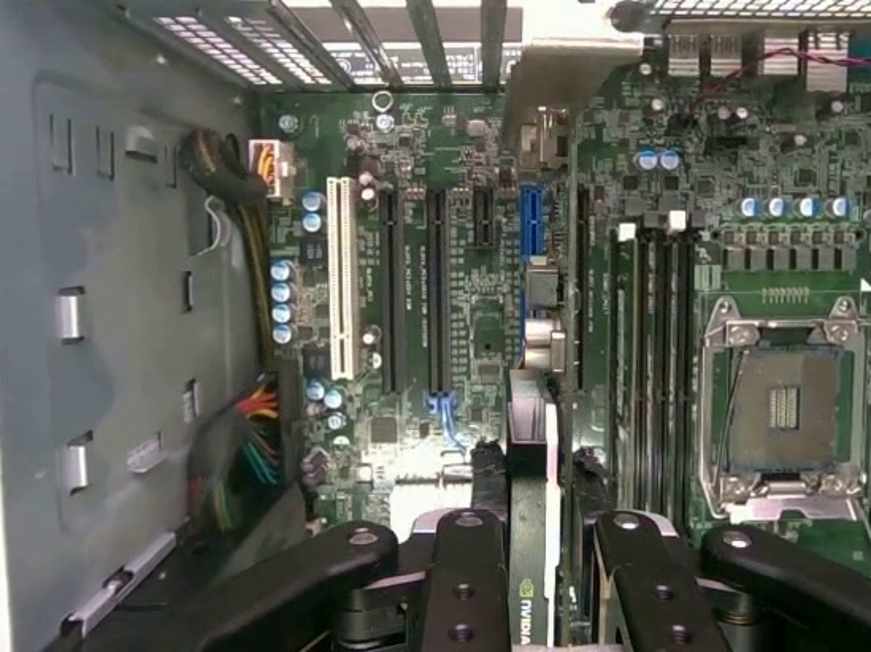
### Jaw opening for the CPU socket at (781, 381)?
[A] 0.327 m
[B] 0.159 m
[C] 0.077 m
[C]

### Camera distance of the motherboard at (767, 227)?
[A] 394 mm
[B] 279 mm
[B]

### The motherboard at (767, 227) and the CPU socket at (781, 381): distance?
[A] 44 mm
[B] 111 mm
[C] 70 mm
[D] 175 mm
[C]

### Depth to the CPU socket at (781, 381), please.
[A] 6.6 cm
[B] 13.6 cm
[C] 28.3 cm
[C]

